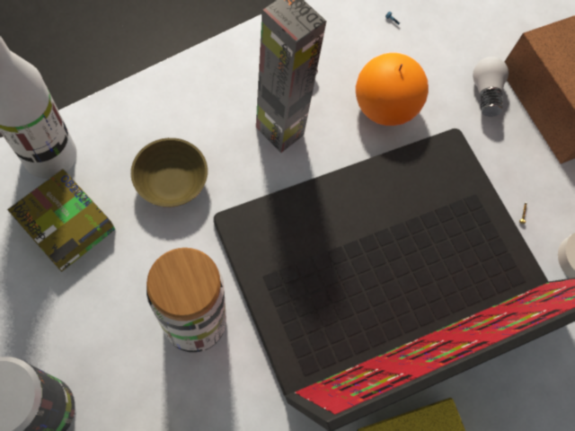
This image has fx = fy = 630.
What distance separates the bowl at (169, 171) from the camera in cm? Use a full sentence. Along the camera's viewing axis, the bowl at (169, 171) is 71.1 cm out.
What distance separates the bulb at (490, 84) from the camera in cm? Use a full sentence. Along the camera's viewing axis, the bulb at (490, 84) is 75.3 cm out.
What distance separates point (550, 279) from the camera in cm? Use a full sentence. Along the camera's viewing axis, point (550, 279) is 70.1 cm out.
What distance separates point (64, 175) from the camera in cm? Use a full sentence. Along the camera's viewing axis, point (64, 175) is 67.6 cm out.
